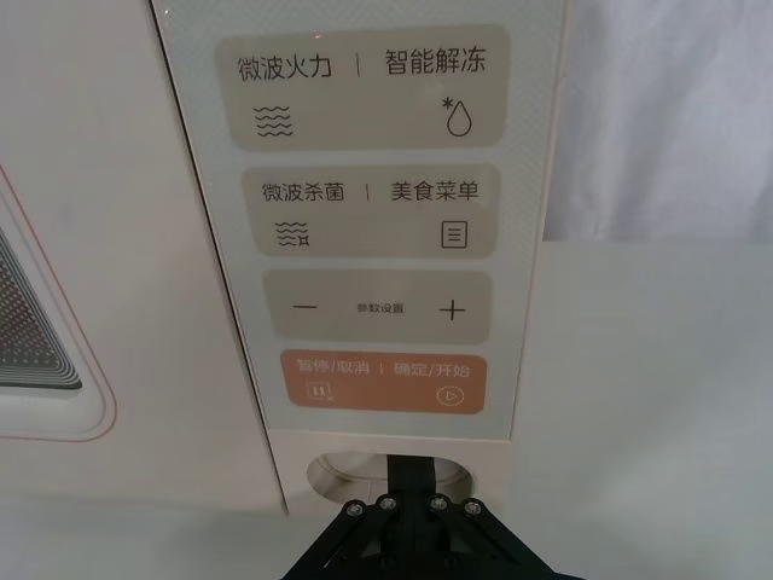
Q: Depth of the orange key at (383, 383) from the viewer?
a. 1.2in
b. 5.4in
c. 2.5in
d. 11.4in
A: b.
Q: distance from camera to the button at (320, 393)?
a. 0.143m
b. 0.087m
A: a.
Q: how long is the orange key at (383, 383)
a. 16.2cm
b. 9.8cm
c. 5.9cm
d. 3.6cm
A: c.
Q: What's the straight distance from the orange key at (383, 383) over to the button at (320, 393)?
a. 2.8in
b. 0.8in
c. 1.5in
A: b.
